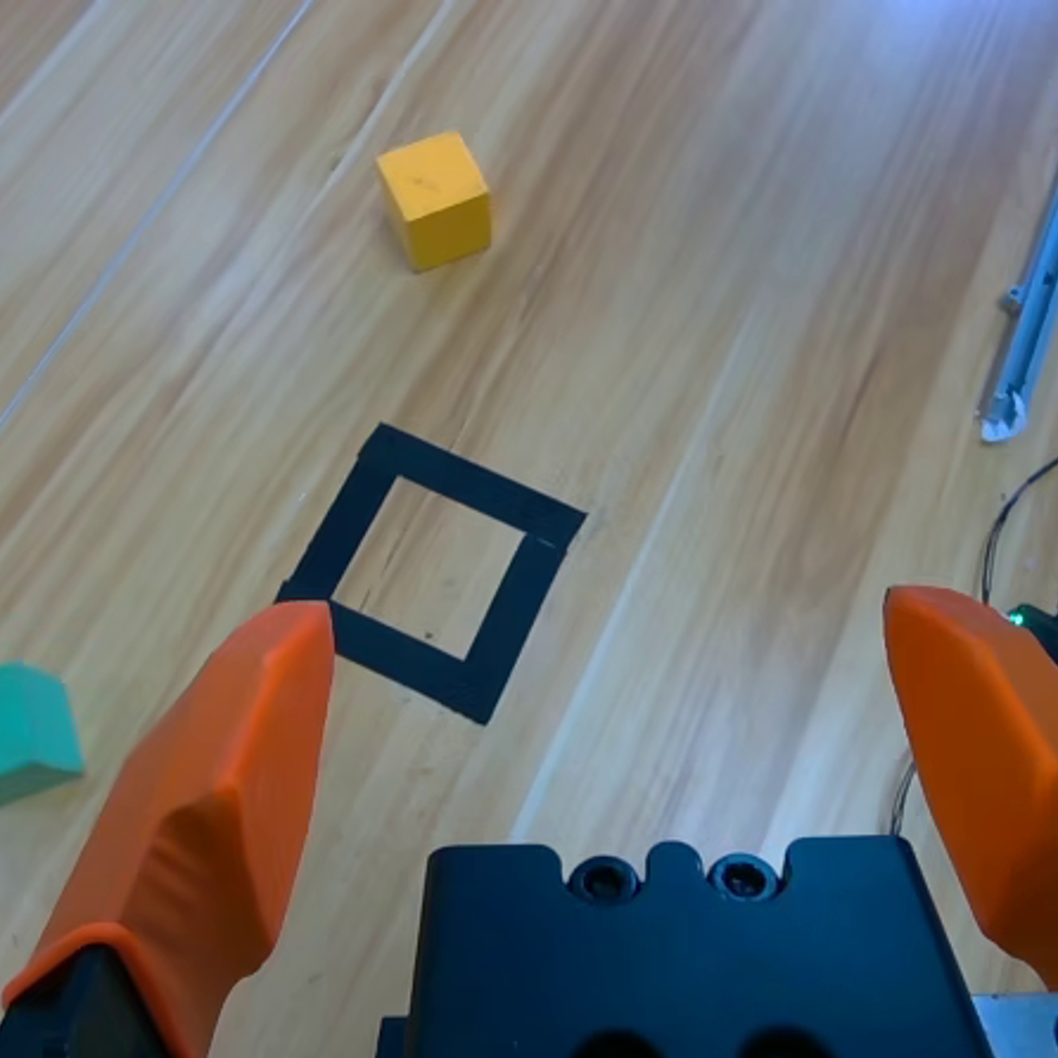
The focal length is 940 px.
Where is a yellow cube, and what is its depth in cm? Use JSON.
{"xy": [437, 190], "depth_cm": 41.1}
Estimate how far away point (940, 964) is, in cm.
7.4
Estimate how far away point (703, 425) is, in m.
0.422
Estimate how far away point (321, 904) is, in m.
0.355
